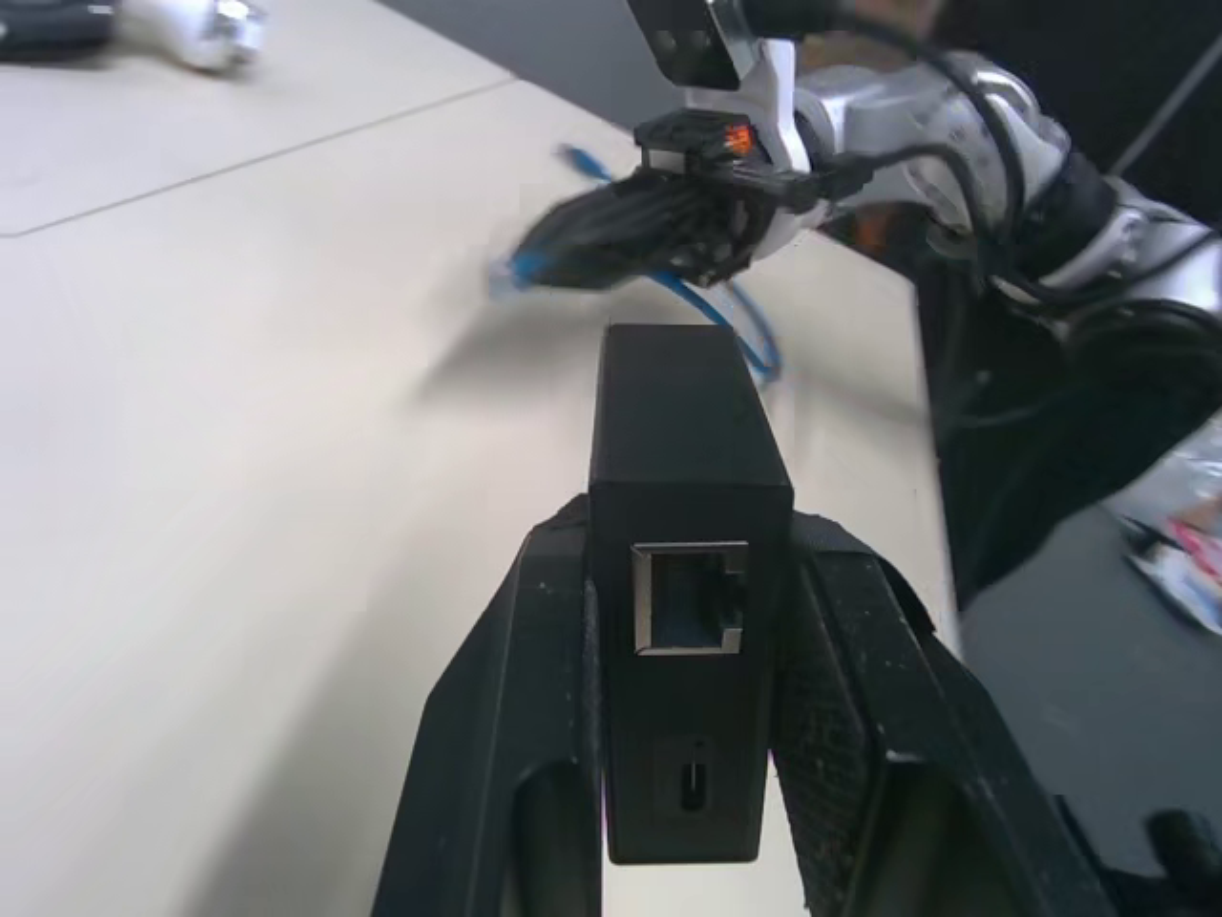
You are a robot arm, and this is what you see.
A gripper closing on the small black box needs an opening of about two centimetres.
The actual length of the small black box is close to seven centimetres.
